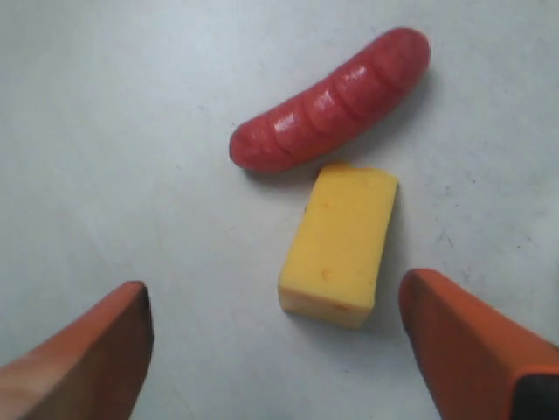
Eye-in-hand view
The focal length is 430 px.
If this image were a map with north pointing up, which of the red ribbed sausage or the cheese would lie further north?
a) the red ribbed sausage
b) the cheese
a) the red ribbed sausage

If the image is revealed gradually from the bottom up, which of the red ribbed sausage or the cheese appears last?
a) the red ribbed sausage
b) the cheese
a) the red ribbed sausage

